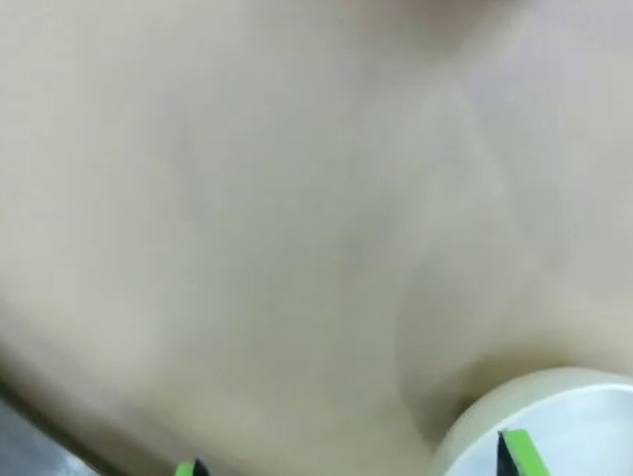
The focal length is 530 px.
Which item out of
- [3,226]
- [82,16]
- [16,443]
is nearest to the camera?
[82,16]

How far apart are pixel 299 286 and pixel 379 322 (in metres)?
0.034

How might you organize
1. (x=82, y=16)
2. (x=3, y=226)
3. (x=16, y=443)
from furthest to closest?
1. (x=16, y=443)
2. (x=3, y=226)
3. (x=82, y=16)

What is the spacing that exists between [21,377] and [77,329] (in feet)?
0.144

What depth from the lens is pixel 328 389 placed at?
8.19 inches

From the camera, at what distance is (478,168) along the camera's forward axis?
185 mm

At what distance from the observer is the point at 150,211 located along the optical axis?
0.189 meters

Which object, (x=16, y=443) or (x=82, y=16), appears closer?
(x=82, y=16)

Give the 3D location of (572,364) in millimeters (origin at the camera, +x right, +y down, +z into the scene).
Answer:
(111, 54, 206)

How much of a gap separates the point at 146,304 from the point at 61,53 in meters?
0.102

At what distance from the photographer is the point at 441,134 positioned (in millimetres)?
182

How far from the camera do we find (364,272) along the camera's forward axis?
0.640 feet

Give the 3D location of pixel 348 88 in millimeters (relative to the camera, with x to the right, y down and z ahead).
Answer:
(11, -52, 178)

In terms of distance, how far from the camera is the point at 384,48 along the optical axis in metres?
0.174

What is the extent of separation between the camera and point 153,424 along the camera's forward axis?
0.700 ft

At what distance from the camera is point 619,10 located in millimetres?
168

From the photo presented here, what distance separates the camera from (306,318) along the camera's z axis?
0.200 m

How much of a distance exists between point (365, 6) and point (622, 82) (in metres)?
0.103

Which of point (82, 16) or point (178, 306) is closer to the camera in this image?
point (82, 16)

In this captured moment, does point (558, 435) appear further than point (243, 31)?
Yes

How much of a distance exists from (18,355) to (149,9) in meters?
0.156

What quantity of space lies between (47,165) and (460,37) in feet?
0.525

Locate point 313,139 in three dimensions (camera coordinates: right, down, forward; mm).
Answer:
(-1, -35, 182)
